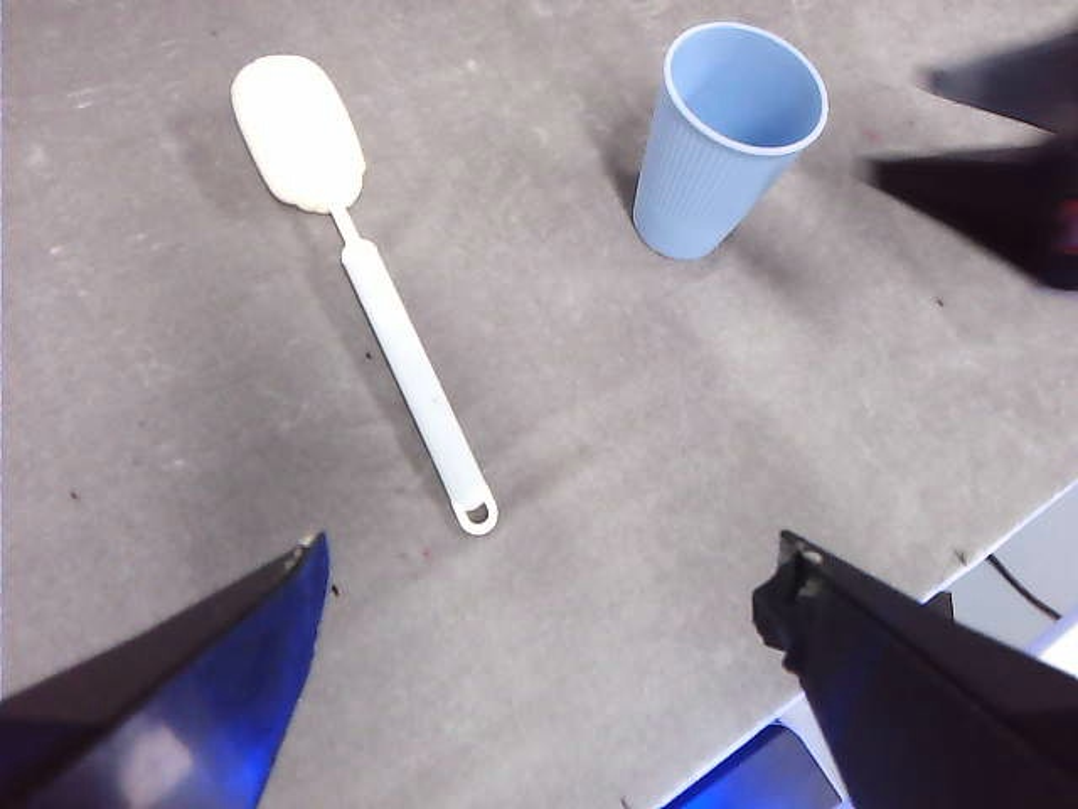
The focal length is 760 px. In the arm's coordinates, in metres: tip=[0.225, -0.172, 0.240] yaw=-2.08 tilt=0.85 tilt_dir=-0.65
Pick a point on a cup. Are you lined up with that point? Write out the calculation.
Cup: pixel (743, 101)
Spot straight below the gripper: (474, 710)
Gap right in the image ≈ 0.127 m
Gap up in the image ≈ 0.297 m
Image right, in the arm's axes = (cos(yaw), sin(yaw)) = (cos(-2.08), sin(-2.08)) = (-0.487, -0.873)
Image up, in the arm's axes = (-sin(yaw), cos(yaw)) = (0.873, -0.487)
Move = gap right × image right + gap up × image up = 0.127 × (-0.487, -0.873) + 0.297 × (0.873, -0.487) = (0.197, -0.256) m
Target = tip + move = (0.225, -0.172) + (0.197, -0.256) = (0.422, -0.428) m
Length of the move = √(0.197² + (-0.256)²) = 0.323 m
Lined up (within 0.02 m)? 0.323 ≥ 0.02, so no
